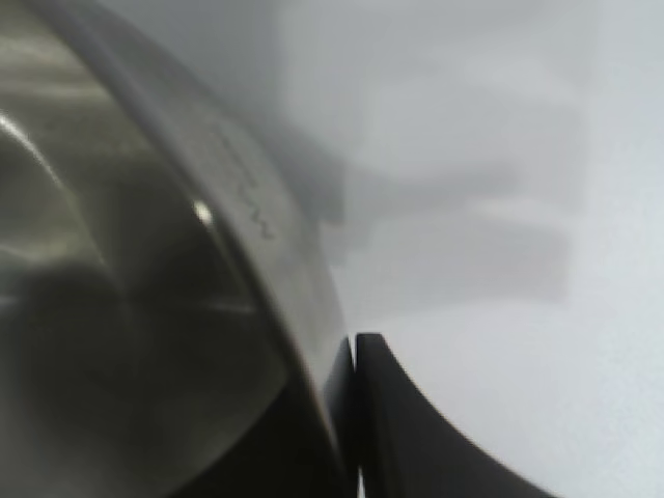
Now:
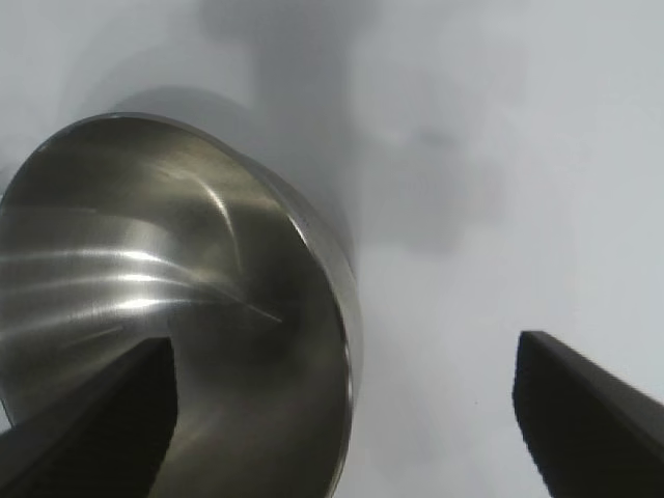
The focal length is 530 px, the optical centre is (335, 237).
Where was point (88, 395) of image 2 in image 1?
on the gripper
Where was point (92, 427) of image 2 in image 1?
on the gripper
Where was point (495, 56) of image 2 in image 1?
out of view
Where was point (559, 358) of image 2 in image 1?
on the gripper
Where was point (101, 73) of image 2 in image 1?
out of view
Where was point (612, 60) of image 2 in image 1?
out of view
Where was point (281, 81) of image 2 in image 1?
out of view
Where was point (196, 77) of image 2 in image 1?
out of view
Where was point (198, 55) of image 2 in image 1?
out of view
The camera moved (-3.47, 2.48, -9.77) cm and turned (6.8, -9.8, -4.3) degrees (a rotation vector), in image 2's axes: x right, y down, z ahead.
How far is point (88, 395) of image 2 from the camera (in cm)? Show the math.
Same point in image 1: it moves with the camera, so can't triangulate
Depth by eye ≈ 9.3 cm
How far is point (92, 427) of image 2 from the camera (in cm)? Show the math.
Same point in image 1: it moves with the camera, so can't triangulate
Depth by eye ≈ 8.5 cm
